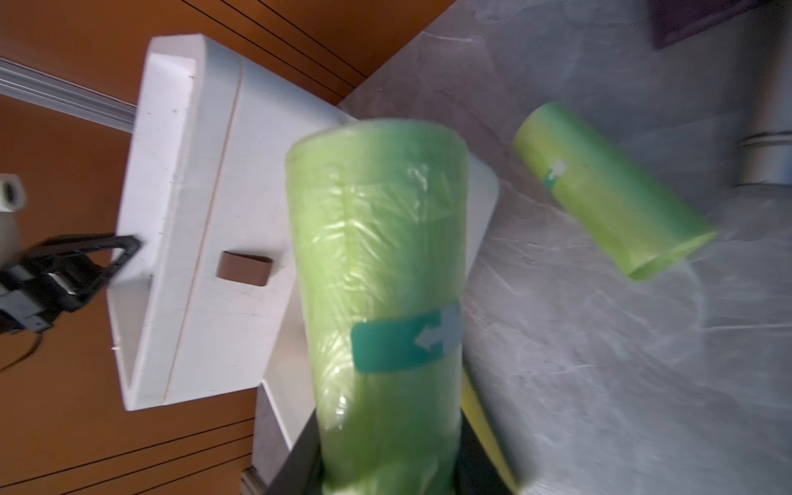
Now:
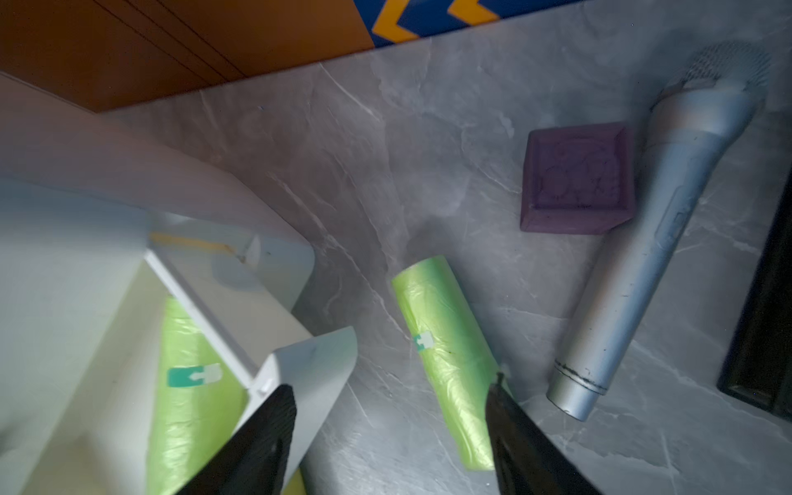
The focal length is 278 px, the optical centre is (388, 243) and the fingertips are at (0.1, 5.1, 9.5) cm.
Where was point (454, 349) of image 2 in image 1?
[590, 162]
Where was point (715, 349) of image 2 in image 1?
out of view
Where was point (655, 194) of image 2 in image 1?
out of view
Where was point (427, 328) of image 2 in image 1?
[557, 157]
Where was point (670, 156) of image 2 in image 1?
out of view
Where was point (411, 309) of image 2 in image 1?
[537, 151]
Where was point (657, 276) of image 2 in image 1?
out of view
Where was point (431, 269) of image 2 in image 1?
[549, 110]
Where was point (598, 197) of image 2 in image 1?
out of view
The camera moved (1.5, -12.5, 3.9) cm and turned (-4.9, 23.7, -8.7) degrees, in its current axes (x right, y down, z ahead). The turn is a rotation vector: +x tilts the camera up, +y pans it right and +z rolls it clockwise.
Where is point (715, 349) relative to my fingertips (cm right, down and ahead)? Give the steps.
In image 1: out of view, so can't triangulate
Depth by eye ≈ 18.1 cm
Right of the camera ≈ 21.3 cm
Down from the camera ≈ 6.5 cm
From the fingertips = (right, down, depth) − fingertips = (21.3, 6.5, 18.1) − (0.1, 5.1, 9.5) = (21.2, 1.4, 8.6) cm
Between the fingers? no
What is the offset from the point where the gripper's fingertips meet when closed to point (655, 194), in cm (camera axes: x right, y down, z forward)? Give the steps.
In image 1: out of view, so can't triangulate
Depth by eye ≈ 17.6 cm
Right of the camera ≈ 17.0 cm
Down from the camera ≈ -2.9 cm
From the fingertips = (right, down, depth) − fingertips = (17.0, -2.9, 17.6) − (0.1, 5.1, 9.5) = (16.9, -8.0, 8.1) cm
Between the fingers? no
